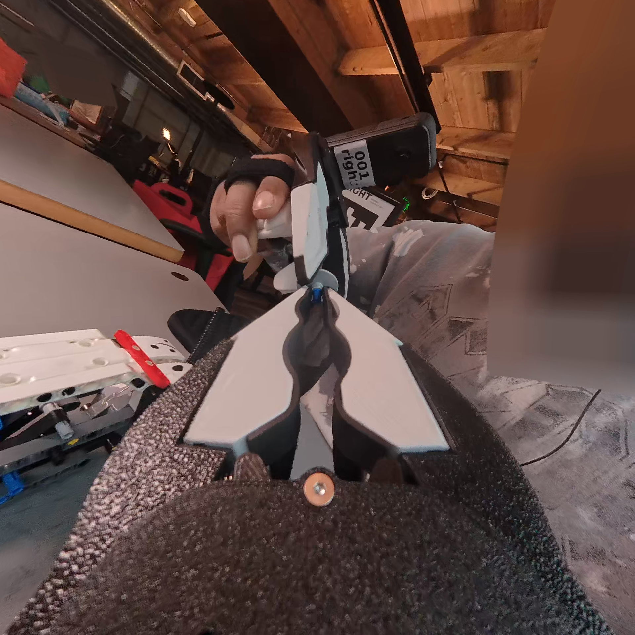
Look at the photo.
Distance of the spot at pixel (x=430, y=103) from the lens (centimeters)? 321.7
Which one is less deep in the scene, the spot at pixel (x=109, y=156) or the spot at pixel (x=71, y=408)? spot at pixel (x=71, y=408)
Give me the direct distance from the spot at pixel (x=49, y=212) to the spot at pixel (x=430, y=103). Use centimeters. 409.0
